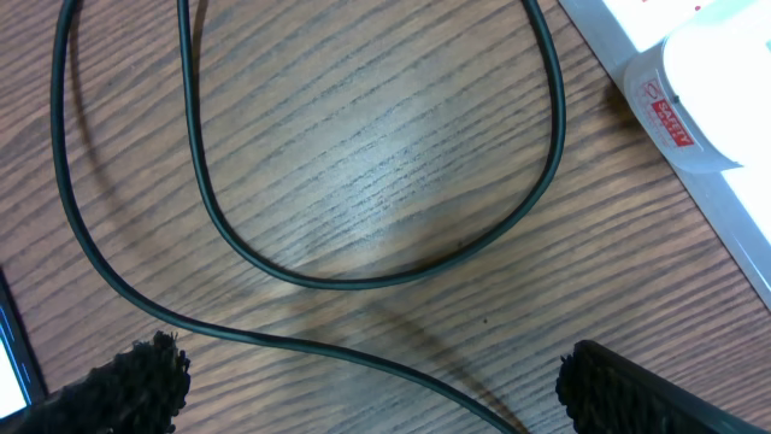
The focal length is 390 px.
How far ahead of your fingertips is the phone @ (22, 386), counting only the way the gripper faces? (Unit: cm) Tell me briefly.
The axial distance from the jaws to the phone @ (22, 386) is 5.8 cm.
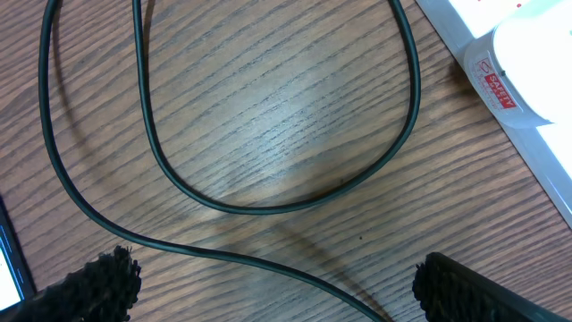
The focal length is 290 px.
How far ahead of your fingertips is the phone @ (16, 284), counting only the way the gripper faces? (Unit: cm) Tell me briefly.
The axial distance from the jaws to the phone @ (16, 284) is 5.8 cm.
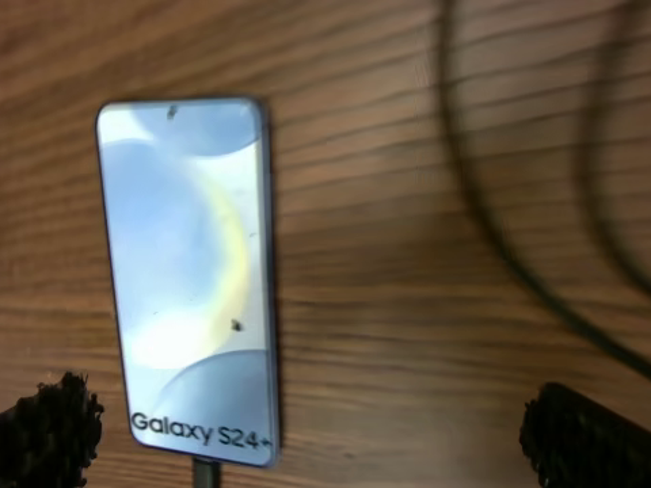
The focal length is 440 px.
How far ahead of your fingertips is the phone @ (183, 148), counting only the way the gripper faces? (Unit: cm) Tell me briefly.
The axial distance from the jaws to the phone @ (183, 148) is 10.2 cm.
